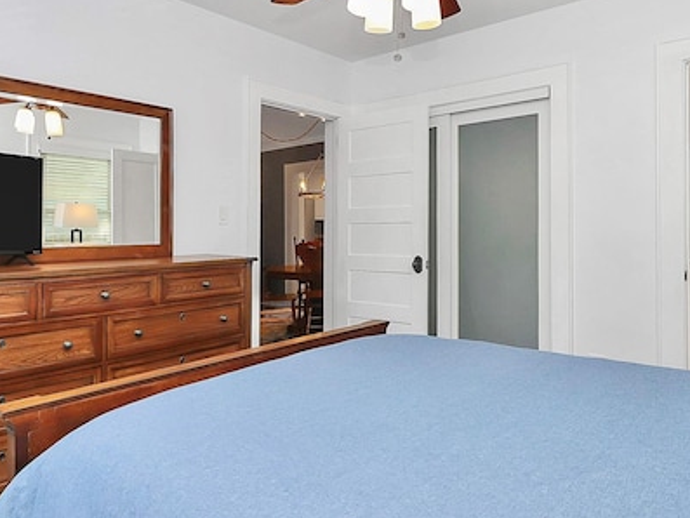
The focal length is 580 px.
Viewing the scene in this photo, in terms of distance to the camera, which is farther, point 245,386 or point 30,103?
point 30,103

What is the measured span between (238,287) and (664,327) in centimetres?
230

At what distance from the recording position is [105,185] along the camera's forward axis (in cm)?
308

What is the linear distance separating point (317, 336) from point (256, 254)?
1.63 m

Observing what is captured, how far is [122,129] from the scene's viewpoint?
3.15m

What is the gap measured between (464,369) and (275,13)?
2697 millimetres

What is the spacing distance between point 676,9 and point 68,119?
10.6 feet

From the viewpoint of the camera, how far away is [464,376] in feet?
5.39

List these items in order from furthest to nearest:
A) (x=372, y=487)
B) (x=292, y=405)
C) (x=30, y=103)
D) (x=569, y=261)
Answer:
(x=569, y=261), (x=30, y=103), (x=292, y=405), (x=372, y=487)

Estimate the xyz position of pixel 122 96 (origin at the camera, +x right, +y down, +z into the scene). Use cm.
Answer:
(-122, -89, 316)

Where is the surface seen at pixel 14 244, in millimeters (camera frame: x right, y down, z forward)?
(-1484, -69, 2626)

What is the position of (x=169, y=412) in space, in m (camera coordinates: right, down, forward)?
(-0.39, 0.34, 1.31)

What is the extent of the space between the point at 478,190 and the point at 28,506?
11.3 ft

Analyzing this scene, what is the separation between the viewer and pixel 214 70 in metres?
3.58

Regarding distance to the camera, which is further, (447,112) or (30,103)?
(447,112)

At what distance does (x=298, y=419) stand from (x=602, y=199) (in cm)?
265

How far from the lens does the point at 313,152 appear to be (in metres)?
8.50

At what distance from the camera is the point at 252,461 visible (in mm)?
1058

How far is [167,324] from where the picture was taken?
2.82m

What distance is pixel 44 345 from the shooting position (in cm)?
237

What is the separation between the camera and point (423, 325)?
398cm

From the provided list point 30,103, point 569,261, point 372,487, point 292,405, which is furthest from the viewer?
point 569,261

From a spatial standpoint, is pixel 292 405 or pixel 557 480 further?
pixel 292 405
